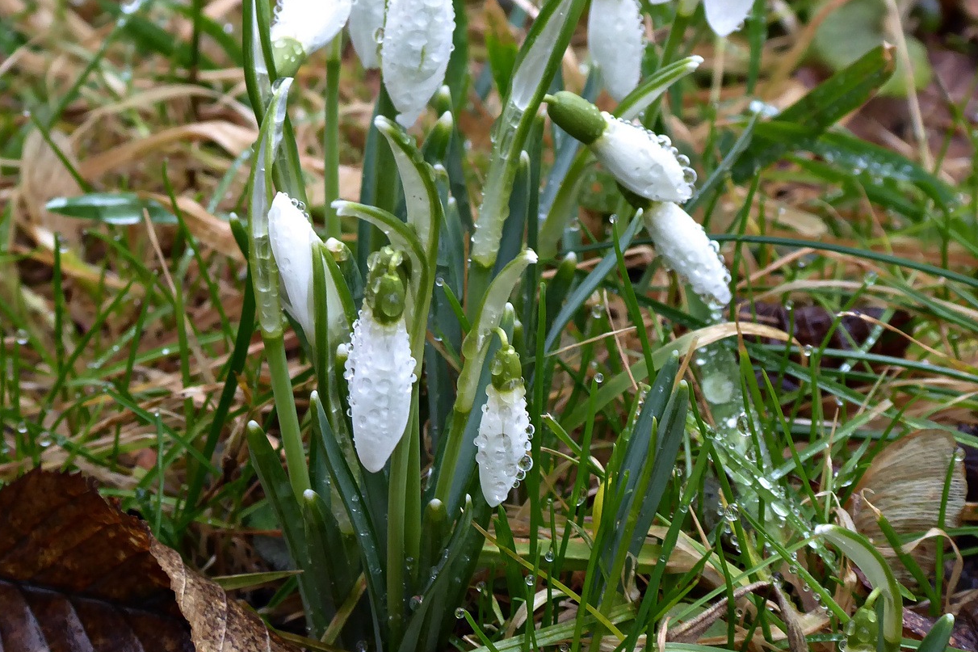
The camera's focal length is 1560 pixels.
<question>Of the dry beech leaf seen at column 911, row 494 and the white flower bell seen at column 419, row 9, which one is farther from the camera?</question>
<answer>the dry beech leaf</answer>
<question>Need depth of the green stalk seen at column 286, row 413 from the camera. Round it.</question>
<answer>19 centimeters</answer>
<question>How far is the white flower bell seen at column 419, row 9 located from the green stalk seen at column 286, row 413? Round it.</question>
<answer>5 centimeters</answer>
